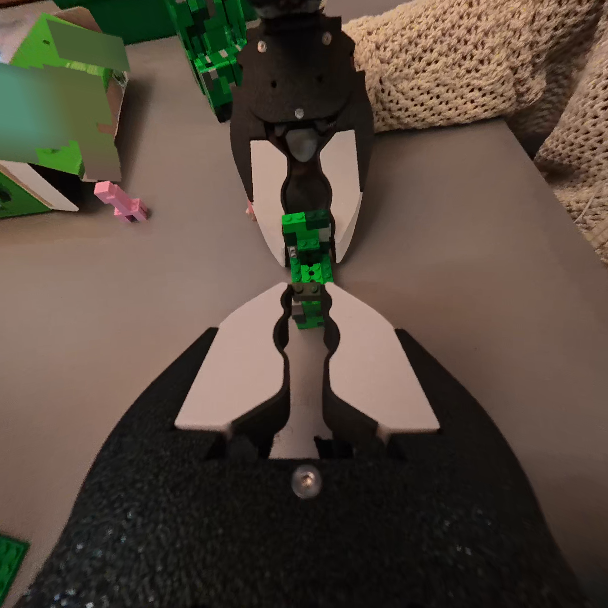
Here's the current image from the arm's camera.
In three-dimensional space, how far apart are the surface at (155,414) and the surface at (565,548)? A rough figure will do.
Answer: 23 centimetres
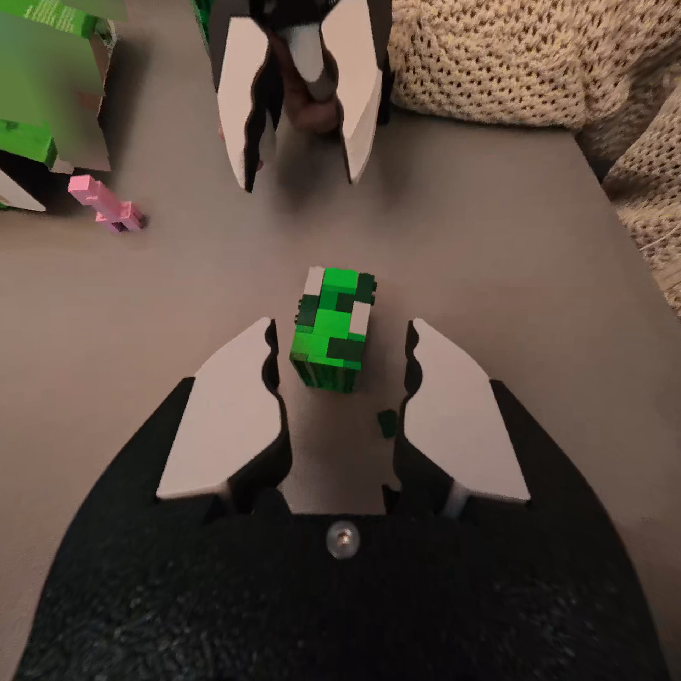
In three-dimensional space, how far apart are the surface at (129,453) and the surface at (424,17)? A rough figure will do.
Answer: 33 centimetres
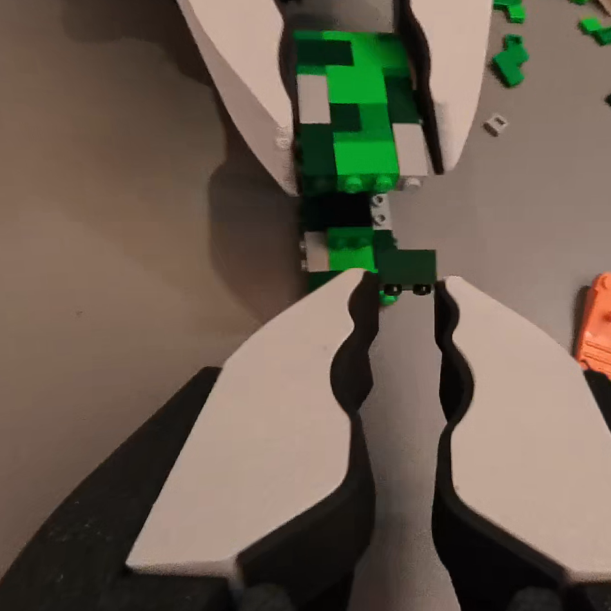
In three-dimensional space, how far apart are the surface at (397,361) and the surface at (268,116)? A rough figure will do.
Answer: 9 centimetres
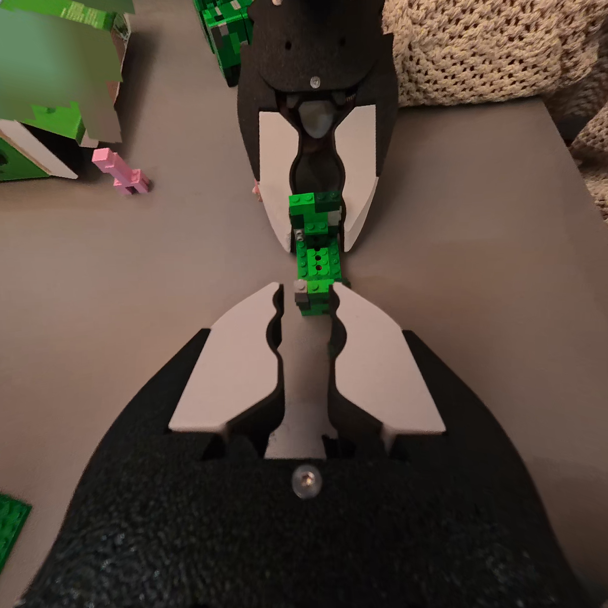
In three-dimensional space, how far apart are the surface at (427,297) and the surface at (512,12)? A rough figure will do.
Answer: 24 centimetres
